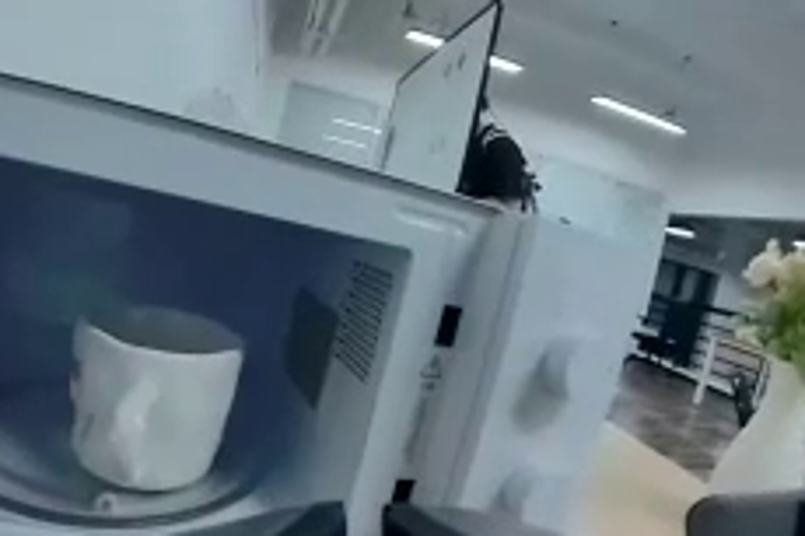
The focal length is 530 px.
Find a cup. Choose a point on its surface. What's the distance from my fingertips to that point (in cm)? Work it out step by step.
Where the fingertips would meet: at (398, 490), depth ≈ 11.0 cm
Cup: at (155, 401), depth ≈ 26.2 cm
Ahead = object depth - fingertip depth = 26.2 - 11.0 = 15.2 cm
Right of the fingertips ≈ -11.7 cm
Down from the fingertips ≈ 2.8 cm
Straight-line distance = sqrt(ahead^2 + right^2 + down^2) = sqrt(15.2^2 + (-11.7)^2 + 2.8^2) = 19.4 cm
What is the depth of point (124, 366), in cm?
25.7
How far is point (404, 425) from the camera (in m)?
0.283
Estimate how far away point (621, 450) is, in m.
0.728
